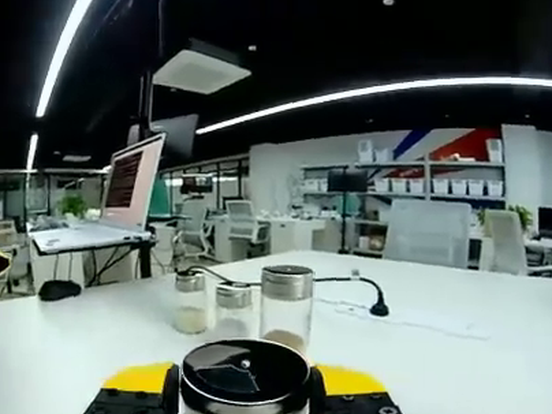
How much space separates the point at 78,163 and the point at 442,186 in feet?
22.048

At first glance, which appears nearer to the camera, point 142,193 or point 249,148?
point 142,193

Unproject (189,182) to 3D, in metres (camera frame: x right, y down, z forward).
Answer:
(-1.660, -0.494, 5.378)

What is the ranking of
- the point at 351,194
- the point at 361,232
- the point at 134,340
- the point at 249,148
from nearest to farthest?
1. the point at 134,340
2. the point at 351,194
3. the point at 361,232
4. the point at 249,148

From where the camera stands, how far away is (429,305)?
519 millimetres

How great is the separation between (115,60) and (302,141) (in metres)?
5.160

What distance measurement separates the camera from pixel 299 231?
3579mm

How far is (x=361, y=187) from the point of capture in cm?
390.8

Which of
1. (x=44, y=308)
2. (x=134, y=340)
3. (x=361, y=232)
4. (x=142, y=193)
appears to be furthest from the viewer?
(x=361, y=232)

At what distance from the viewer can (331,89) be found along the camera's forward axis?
4.069 metres

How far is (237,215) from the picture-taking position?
4045mm

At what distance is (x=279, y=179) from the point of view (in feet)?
18.491

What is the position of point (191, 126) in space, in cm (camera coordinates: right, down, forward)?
(-58.5, -58.6, 194.4)

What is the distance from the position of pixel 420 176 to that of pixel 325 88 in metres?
2.261

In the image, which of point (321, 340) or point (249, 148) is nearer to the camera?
point (321, 340)

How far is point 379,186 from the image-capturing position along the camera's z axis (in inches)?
201.58

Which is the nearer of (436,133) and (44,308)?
(44,308)

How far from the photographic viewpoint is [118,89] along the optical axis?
636 millimetres

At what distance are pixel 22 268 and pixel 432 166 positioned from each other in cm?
583.9

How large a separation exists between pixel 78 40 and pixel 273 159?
4.152m

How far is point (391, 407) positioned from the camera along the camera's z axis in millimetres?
65

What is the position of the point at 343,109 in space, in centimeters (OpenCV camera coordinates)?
(123.5, -175.6, 490.7)

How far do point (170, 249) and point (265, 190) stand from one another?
367.3 cm
